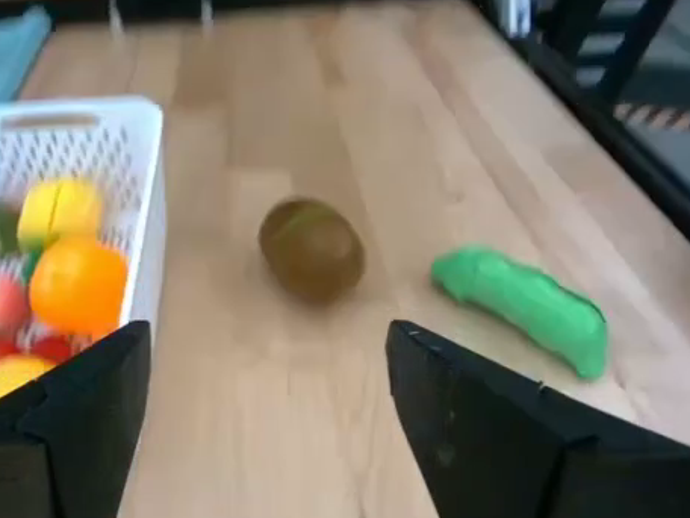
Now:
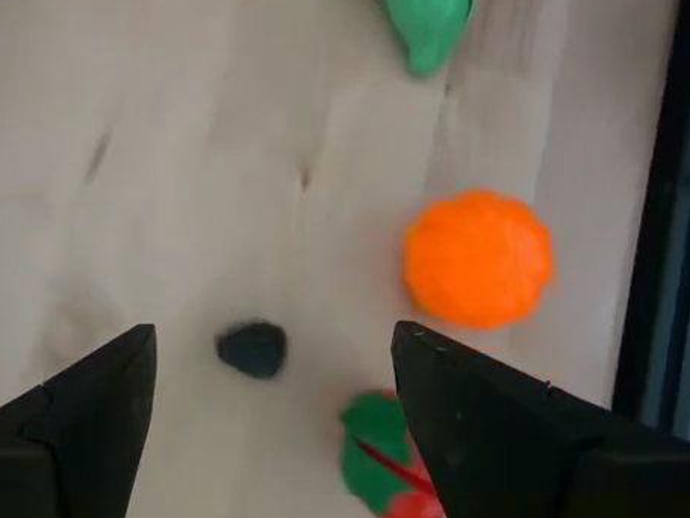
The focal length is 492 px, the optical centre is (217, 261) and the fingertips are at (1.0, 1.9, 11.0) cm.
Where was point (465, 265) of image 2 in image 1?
out of view
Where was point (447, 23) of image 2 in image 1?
[595, 336]
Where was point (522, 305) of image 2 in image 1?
out of view
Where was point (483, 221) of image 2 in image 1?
out of view
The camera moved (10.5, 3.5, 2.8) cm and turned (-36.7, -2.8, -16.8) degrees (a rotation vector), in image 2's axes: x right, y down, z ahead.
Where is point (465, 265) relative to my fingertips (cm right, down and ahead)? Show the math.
Same point in image 1: out of view, so can't triangulate
Depth ≈ 15.9 cm
Right of the camera = (x - centre x) × depth / focal length = (465 - 217) × 15.9 / 492 = 8.0 cm
Down from the camera = (y - centre y) × depth / focal length = (265 - 261) × 15.9 / 492 = 0.1 cm
From the fingertips = (right, down, depth) - fingertips = (8.0, 0.1, 15.9) - (1.0, 1.9, 11.0) = (7.0, -1.8, 4.9) cm
Is that point where the fingertips would close? no
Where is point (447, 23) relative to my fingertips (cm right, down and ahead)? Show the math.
Same point in image 1: (595, 336)
Lens distortion: small
Corrected for the turn = (595, 336) rotated by (36.7, 2.8, 16.8) degrees = (658, 130)
Parallax in x = 658 - 447 = 211 px
Pixels from centre = 658 - 217 = 441 px
Depth = (focal length × move right - pixels from centre × move ahead) / parallax = (492 × 10.5 - 441 × 2.8) / 211 = (5166 - 1234.8) / 211 = 3931.2 / 211 = 18.6 cm
Right of the camera = (x - centre x) × depth / focal length = (447 - 217) × 18.6 / 492 = 8.7 cm
Down from the camera = (y - centre y) × depth / focal length = (23 - 261) × 18.6 / 492 = -9.0 cm
From the fingertips = (right, down, depth) - fingertips = (8.7, -9.0, 18.6) - (1.0, 1.9, 11.0) = (7.7, -10.9, 7.6) cm
Is that point where the fingertips would close? no
